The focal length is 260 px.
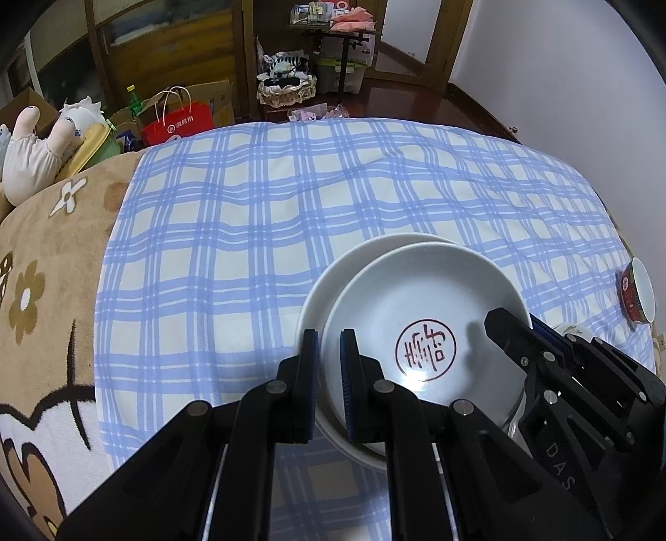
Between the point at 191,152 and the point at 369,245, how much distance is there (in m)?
0.258

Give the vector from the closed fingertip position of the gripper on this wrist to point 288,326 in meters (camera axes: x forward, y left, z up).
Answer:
(0.046, 0.029, -0.004)

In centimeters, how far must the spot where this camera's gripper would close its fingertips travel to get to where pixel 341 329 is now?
0.8

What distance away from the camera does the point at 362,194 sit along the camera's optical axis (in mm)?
237

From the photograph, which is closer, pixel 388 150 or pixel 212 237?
pixel 212 237

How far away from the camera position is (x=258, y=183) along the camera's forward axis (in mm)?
246

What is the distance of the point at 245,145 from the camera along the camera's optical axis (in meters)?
0.268

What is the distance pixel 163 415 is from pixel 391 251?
184 mm

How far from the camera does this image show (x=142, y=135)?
1.868 ft

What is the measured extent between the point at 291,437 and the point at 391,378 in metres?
0.087

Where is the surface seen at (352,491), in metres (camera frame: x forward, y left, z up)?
(0.123, -0.015, -0.147)

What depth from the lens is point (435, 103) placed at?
1.455 m

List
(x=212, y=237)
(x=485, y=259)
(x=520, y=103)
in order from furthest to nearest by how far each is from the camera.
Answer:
(x=520, y=103), (x=212, y=237), (x=485, y=259)

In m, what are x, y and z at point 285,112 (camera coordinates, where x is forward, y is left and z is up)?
(0.931, 0.188, 0.672)

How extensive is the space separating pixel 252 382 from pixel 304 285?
81 mm

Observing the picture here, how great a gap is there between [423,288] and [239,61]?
1.214m

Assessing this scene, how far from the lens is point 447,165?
0.272 m

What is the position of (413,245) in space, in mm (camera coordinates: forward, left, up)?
(131, -45, 14)

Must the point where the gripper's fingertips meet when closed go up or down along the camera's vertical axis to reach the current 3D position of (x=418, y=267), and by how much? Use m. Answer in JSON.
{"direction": "up", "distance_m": 0.037}

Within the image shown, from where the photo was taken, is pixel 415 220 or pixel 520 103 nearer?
pixel 415 220

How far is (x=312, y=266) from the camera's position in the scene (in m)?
0.203

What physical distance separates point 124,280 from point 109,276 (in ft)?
0.071

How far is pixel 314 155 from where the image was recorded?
26.6cm

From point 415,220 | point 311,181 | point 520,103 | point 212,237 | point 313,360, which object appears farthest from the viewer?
point 520,103

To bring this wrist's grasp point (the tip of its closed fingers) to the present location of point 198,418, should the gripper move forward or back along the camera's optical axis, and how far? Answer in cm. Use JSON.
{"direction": "back", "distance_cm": 7.1}

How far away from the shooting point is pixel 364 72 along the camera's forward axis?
3.737 ft

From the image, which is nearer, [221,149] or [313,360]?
[313,360]
